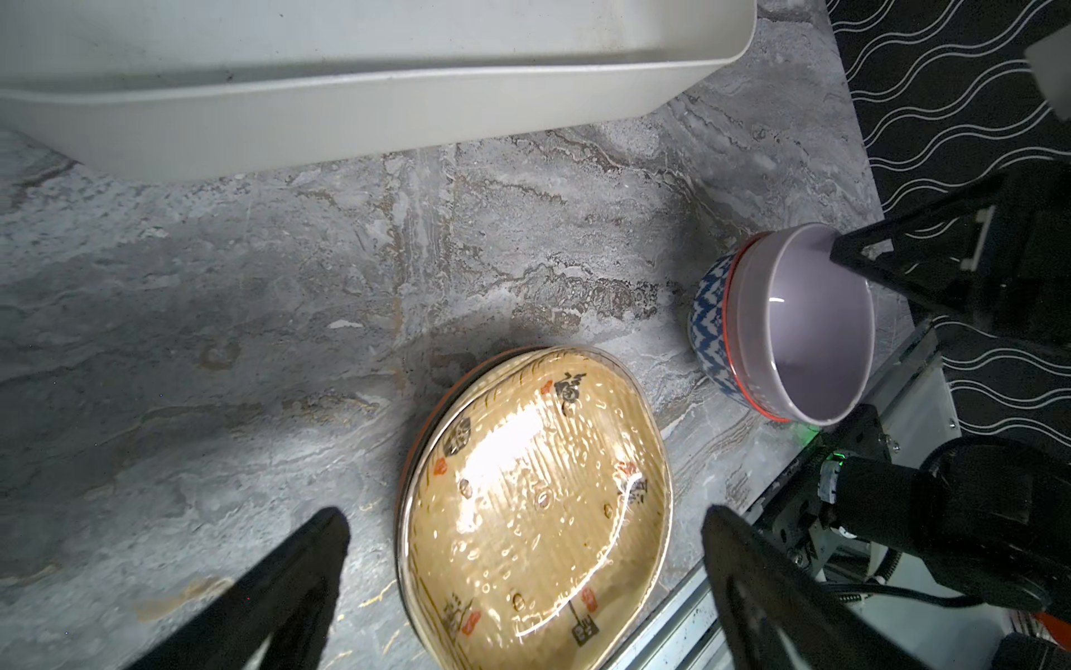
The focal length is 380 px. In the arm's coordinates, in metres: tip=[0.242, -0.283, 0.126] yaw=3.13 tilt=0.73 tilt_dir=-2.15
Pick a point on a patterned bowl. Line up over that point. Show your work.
Patterned bowl: at (710, 331)
Where the gripper would land: (444, 460)
Offset right in the picture ~ 0.165 m
Offset up in the picture ~ 0.059 m
Picture right, in the arm's axes = (cos(yaw), sin(yaw)) = (cos(3.13), sin(3.13)) = (-1.000, 0.012)
Picture up, in the arm's axes = (-sin(yaw), cos(yaw)) = (-0.012, -1.000)
Move = offset right * picture right + offset up * picture up = 0.165 * (-1.000, 0.012) + 0.059 * (-0.012, -1.000) = (-0.166, -0.057) m
Goal = tip + move = (0.242, -0.283) + (-0.166, -0.057) = (0.076, -0.340) m
Distance to move = sqrt((-0.166)**2 + (-0.057)**2) = 0.176 m
Lined up before moving (within 0.02 m)? 0.176 >= 0.02, so no
